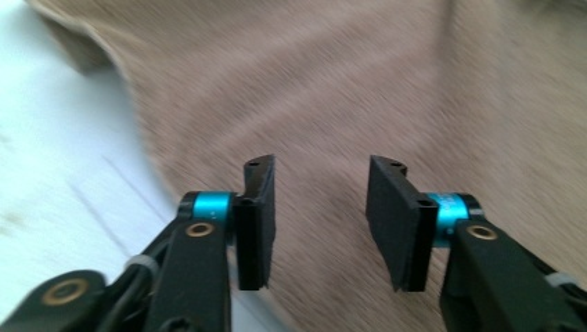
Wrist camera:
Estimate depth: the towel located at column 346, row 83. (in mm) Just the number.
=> 194
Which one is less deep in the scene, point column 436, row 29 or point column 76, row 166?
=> point column 76, row 166
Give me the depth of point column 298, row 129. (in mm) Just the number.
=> 172
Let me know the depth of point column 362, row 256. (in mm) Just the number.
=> 133
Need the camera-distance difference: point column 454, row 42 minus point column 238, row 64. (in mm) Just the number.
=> 29
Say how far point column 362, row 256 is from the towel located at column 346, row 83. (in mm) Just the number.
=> 112
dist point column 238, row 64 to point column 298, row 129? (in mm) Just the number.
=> 63
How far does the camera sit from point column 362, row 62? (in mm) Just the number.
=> 207
